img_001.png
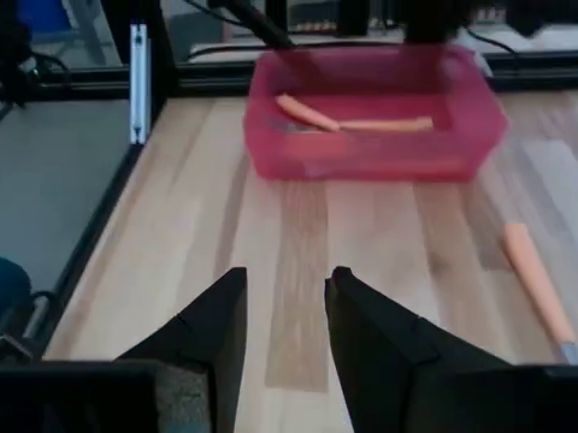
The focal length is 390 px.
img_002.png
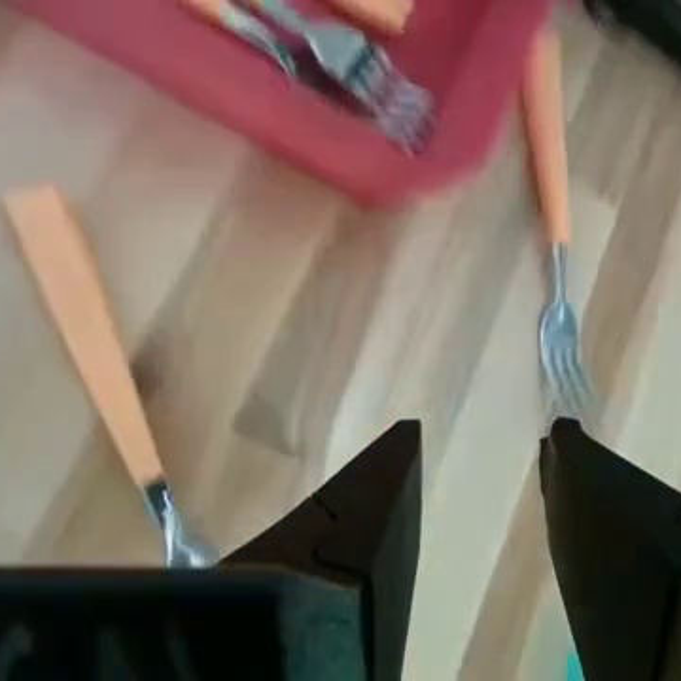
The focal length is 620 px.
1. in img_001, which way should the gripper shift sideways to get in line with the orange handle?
right
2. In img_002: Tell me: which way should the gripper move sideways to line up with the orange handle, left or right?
left
